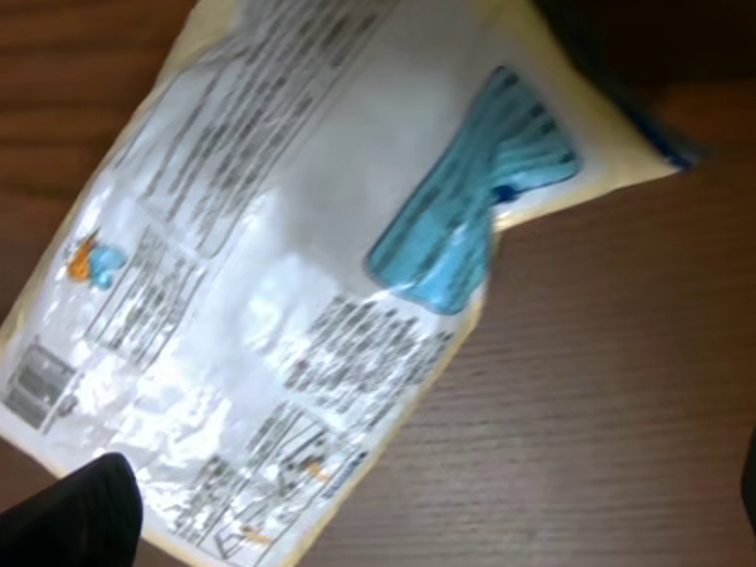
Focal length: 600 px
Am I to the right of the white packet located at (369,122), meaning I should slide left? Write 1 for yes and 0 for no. 1
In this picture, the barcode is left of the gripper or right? Left
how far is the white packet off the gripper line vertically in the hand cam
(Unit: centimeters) Up: 4.6 cm
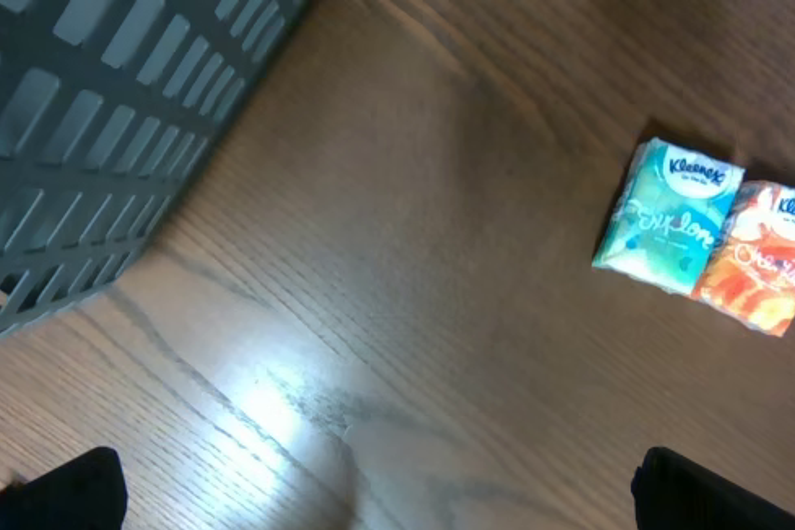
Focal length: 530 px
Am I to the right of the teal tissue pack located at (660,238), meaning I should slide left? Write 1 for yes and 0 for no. 0
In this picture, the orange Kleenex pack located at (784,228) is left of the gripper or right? Right
